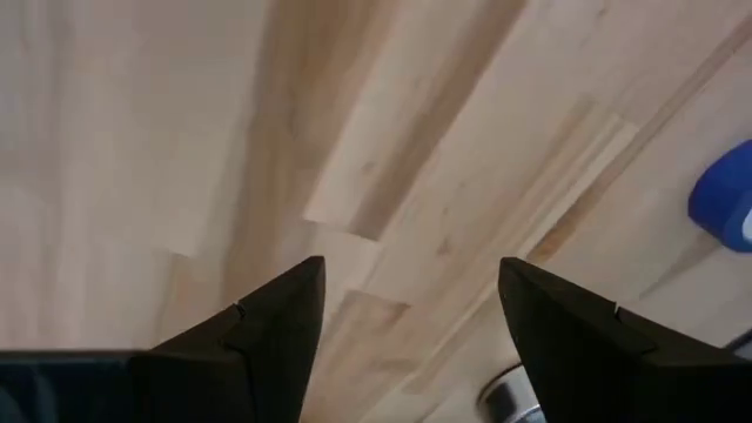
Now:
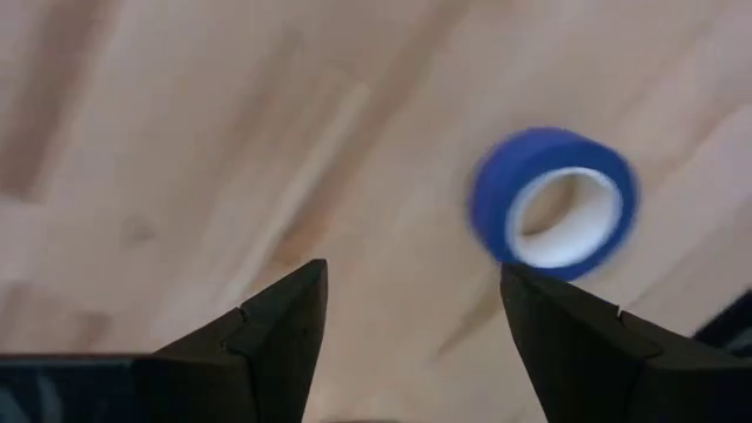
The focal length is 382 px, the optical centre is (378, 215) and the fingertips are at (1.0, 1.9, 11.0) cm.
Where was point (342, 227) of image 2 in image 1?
[585, 228]
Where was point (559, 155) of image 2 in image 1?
out of view
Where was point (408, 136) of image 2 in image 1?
[655, 158]
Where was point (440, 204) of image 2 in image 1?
[667, 202]
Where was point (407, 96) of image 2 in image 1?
[663, 129]
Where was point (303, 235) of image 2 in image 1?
[558, 235]
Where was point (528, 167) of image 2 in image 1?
out of view
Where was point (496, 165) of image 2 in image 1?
[719, 169]
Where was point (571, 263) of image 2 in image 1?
out of view
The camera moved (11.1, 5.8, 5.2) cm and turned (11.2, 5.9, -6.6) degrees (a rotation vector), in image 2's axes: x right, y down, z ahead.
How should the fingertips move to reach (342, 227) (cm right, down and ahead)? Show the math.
Match in image 1: (585, 228)
Lens distortion: small
With the camera's turn undone = (585, 228) rotated by (-11.2, -5.9, 6.6) degrees = (535, 323)
Disparity in x = 535 - 342 = 193 px
Pixels from centre = 535 - 378 = 157 px
Depth = (focal length * move right - pixels from centre * move ahead) / disparity = (382 * 11.1 - 157 * 5.2) / 193 = (4240.2 - 816.4) / 193 = 3423.8 / 193 = 17.7 cm
Right of the camera = (x - centre x) * depth / focal length = (342 - 378) * 17.7 / 382 = -1.7 cm
Down from the camera = (y - centre y) * depth / focal length = (227 - 215) * 17.7 / 382 = 0.6 cm
Offset = (right, down, depth) - fingertips = (-1.7, 0.6, 17.7) - (1.0, 1.9, 11.0) = (-2.7, -1.3, 6.7) cm
If I closed now, would that point be between the fingertips? no
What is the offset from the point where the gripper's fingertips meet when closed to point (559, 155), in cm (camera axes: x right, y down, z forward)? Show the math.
Match in image 1: out of view, so can't triangulate
Depth: about 14.5 cm
Right of the camera = (x - centre x) * depth / focal length = (559 - 378) * 14.5 / 382 = 6.9 cm
Down from the camera = (y - centre y) * depth / focal length = (155 - 215) * 14.5 / 382 = -2.3 cm
Offset = (right, down, depth) - fingertips = (6.9, -2.3, 14.5) - (1.0, 1.9, 11.0) = (5.9, -4.2, 3.5) cm
If I closed now, would that point be between the fingertips? no
